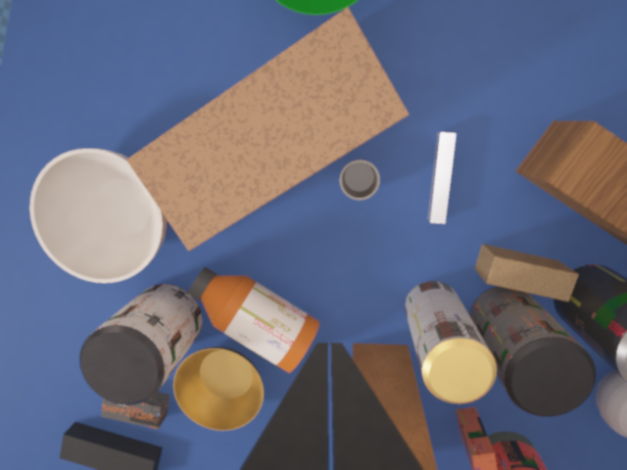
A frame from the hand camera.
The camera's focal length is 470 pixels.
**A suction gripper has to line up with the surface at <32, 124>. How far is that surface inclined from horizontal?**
0°

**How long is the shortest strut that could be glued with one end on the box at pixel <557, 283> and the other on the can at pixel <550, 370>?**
0.7 cm

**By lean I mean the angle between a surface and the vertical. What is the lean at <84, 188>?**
47°

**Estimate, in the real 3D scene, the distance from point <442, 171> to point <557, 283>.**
13.9 cm

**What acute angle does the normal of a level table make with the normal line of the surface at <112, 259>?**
56°

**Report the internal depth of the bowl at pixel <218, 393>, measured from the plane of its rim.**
3.1 cm

